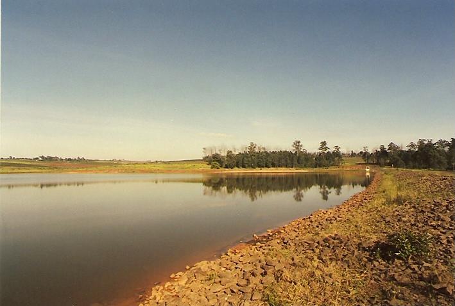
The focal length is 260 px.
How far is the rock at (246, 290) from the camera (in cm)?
737.3
